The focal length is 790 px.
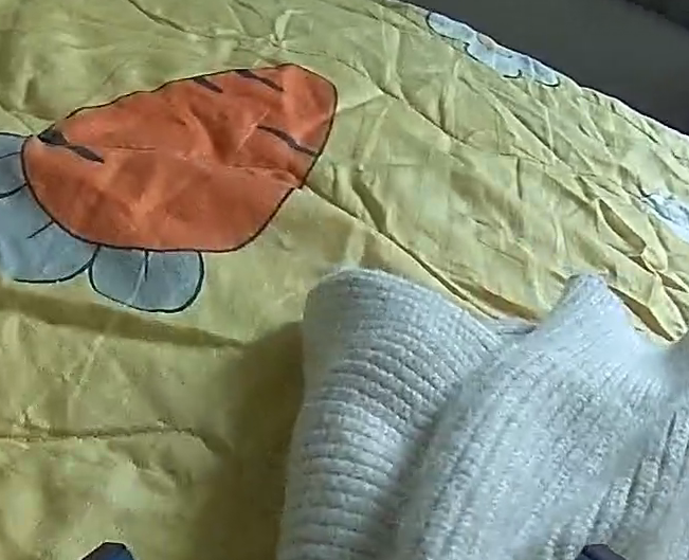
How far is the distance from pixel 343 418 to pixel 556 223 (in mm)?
210

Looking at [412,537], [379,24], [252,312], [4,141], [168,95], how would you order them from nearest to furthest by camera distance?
[412,537] → [252,312] → [4,141] → [168,95] → [379,24]

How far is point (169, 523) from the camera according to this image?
0.566 ft

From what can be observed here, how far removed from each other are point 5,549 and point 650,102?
142.1 cm

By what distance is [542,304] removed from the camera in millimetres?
306

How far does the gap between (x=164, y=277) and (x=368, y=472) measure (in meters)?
0.100

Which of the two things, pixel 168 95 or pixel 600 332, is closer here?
pixel 600 332

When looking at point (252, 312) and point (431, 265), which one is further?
point (431, 265)

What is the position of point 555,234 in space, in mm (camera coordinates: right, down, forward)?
(96, -22, 353)

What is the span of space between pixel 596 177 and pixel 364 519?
1.115 ft

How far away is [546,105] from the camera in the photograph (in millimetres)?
526

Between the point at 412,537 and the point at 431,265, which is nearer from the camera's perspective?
the point at 412,537

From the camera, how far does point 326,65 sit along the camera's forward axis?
1.436 ft

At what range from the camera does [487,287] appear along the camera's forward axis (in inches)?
11.92

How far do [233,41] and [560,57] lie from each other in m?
1.064

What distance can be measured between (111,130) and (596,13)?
1.207 metres

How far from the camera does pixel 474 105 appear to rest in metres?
0.466

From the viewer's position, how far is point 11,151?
0.854ft

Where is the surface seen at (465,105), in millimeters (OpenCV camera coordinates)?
(71, -105, 461)

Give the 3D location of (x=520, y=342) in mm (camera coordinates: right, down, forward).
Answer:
(50, 17, 223)

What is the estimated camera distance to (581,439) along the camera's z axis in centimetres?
19.1

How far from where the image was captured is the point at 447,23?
58.1 centimetres

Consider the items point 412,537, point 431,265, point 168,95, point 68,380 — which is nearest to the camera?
point 412,537
